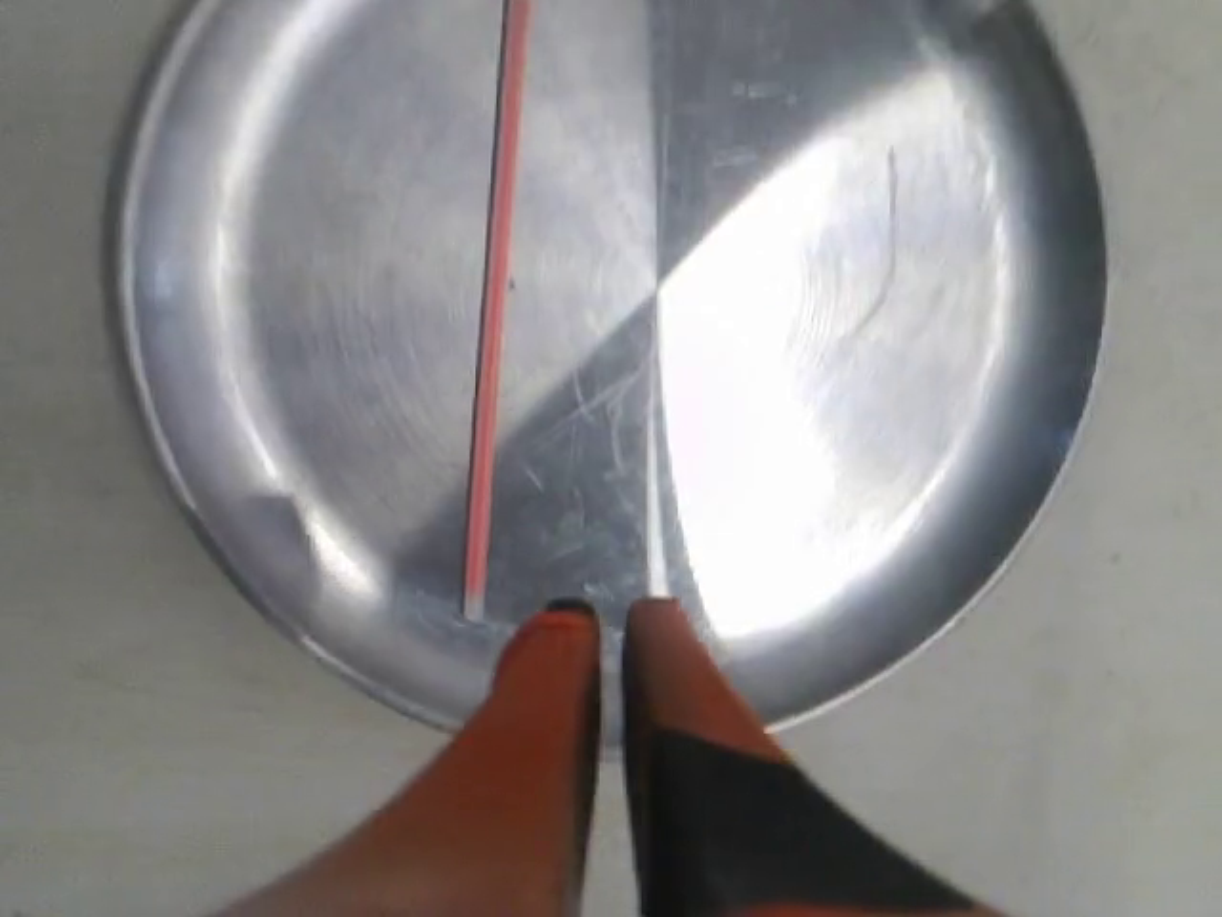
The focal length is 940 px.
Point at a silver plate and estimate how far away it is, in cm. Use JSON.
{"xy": [808, 291], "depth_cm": 24.1}
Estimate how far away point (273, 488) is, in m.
0.220
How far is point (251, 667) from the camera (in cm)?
22.0
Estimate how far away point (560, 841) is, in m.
0.068
